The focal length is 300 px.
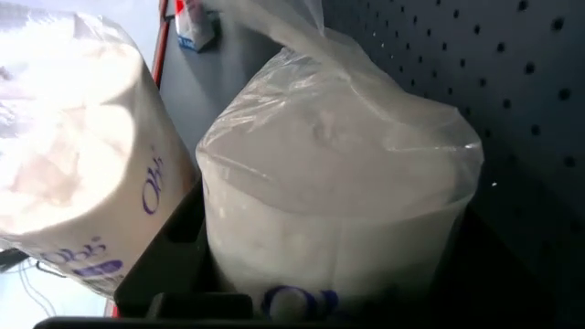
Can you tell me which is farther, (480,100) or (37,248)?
(480,100)

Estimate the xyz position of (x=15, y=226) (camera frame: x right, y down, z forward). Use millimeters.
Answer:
(-122, 27, 132)

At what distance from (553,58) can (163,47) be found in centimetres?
54.8

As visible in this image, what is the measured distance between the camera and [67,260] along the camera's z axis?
0.501ft

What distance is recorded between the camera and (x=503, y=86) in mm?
174

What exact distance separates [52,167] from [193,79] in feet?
1.137

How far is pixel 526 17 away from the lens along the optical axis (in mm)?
151

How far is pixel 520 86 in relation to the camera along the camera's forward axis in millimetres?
163

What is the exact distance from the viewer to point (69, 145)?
156 mm

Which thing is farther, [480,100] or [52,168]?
[480,100]

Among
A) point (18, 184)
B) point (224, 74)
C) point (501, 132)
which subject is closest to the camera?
point (18, 184)

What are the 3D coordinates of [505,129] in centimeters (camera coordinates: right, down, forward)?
(12.8, -2.1, 17.8)

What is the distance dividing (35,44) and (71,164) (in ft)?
0.364

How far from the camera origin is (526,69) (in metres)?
0.159

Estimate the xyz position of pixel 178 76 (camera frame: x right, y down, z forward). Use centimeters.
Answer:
(-17.8, -13.9, 47.0)

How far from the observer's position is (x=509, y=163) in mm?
180

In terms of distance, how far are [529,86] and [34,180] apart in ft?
0.833

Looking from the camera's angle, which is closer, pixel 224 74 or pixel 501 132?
pixel 501 132

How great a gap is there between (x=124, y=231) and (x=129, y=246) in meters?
0.013

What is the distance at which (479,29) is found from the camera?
7.34 inches

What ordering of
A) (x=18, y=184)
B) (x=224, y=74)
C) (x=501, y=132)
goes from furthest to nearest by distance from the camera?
(x=224, y=74) → (x=501, y=132) → (x=18, y=184)

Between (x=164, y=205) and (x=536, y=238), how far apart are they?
0.727 ft

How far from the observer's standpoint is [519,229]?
0.181 meters
